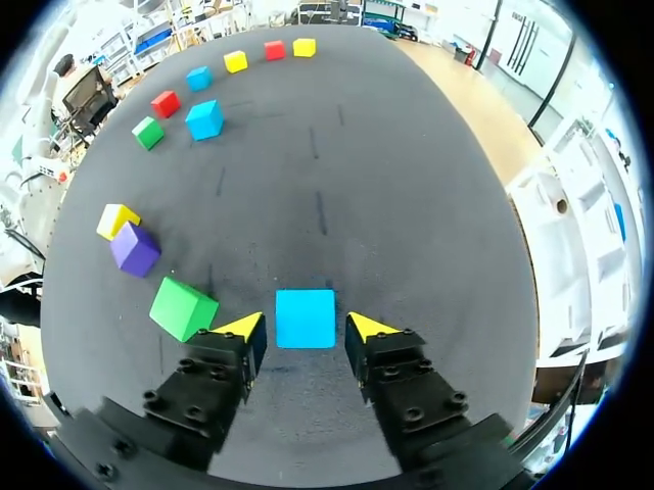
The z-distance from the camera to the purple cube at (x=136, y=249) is 11.9 centimeters.
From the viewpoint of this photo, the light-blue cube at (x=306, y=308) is 10.4 centimeters away.
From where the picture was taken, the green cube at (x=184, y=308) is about 10.2 centimeters away.
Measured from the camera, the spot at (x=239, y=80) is 24.7 centimeters away.
